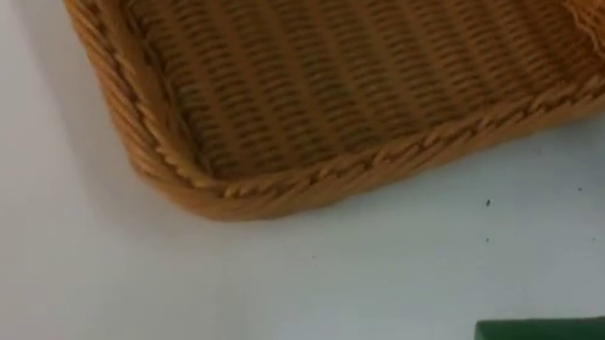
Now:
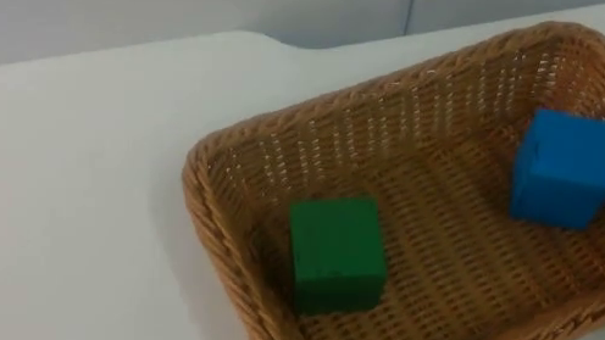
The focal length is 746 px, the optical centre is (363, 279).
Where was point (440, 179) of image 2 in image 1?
out of view
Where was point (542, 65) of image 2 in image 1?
out of view
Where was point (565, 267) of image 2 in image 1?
[515, 80]
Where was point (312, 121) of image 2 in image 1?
out of view
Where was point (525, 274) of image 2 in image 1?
[467, 83]
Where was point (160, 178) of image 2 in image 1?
out of view
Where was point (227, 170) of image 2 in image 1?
out of view
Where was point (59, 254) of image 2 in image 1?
out of view
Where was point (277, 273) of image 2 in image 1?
[159, 48]
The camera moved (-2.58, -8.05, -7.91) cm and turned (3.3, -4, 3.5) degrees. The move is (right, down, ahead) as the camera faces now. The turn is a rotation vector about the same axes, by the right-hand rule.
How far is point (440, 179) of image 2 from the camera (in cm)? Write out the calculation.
Match in image 1: out of view, so can't triangulate
Depth by eye ≈ 49.6 cm
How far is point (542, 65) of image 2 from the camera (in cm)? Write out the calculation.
Match in image 1: out of view, so can't triangulate
Depth by eye ≈ 50.4 cm
